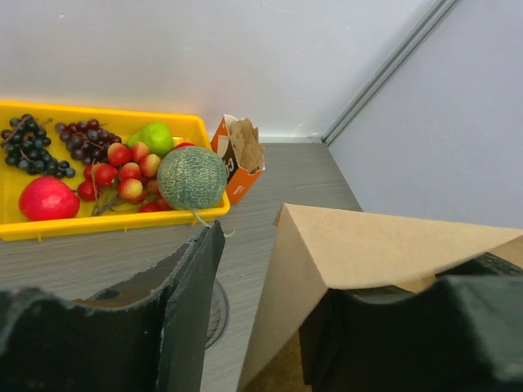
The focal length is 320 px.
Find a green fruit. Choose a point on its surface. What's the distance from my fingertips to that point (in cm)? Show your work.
Where the fingertips would meet: at (254, 237), depth ≈ 14.9 cm
Green fruit: at (191, 175), depth ≈ 51.1 cm
Forward = object depth − fingertip depth = 51.1 − 14.9 = 36.2 cm
Right of the fingertips ≈ -10.9 cm
Down from the fingertips ≈ -5.4 cm
Straight-line distance = √(forward² + right² + down²) = √(36.2² + (-10.9)² + (-5.4)²) = 38.2 cm
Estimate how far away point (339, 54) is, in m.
0.725
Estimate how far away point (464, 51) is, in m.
0.673
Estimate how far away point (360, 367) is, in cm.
6.1
